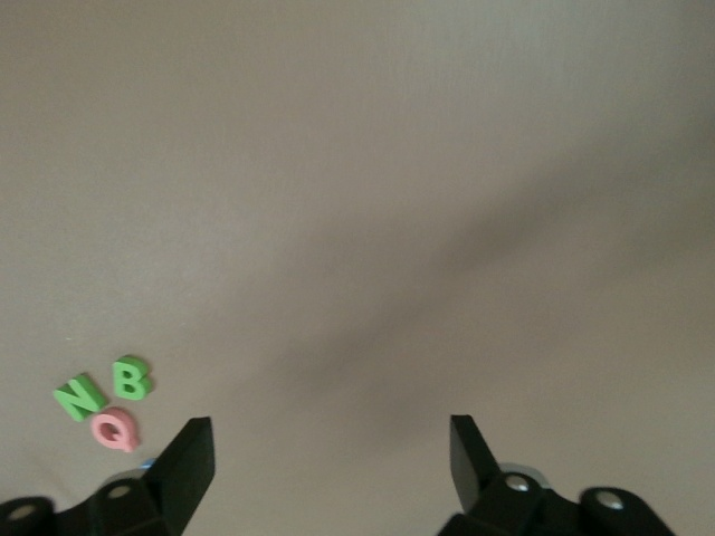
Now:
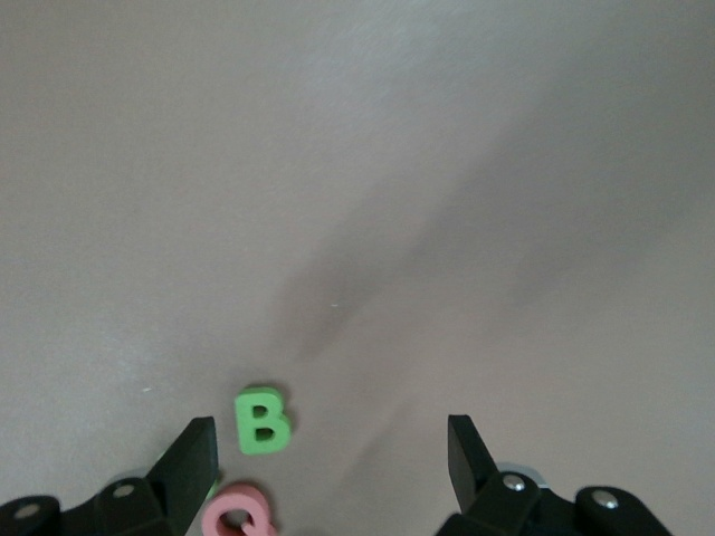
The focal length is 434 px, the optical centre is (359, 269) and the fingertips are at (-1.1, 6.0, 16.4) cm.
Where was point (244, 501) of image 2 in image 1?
[113, 420]
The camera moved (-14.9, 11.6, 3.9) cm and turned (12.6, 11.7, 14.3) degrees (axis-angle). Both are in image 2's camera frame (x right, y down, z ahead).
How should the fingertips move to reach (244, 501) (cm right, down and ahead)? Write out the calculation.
Match in image 1: (113, 420)
Lens distortion: small
With the camera's turn undone = (113, 420) rotated by (-12.6, -11.7, -14.3) degrees = (7, 664)
Shift in x = 7 - 244 = -237 px
Pixels from centre = 7 - 359 = -352 px
Depth = (focal length * move right - pixels from centre * move ahead) / shift = (434 * (-14.9) - (-352) * 3.9) / (-237) = (-6466.6 - (-1372.8)) / (-237) = -5093.8 / (-237) = 21.5 cm
Right of the camera = (x - centre x) * depth / focal length = (244 - 359) * 21.5 / 434 = -5.7 cm
Down from the camera = (y - centre y) * depth / focal length = (501 - 269) * 21.5 / 434 = 11.5 cm
From the fingertips = (right, down, depth) - fingertips = (-5.7, 11.5, 21.5) - (-1.1, 6.0, 16.4) = (-4.6, 5.5, 5.1) cm
Would the fingertips close on that exact spot? no
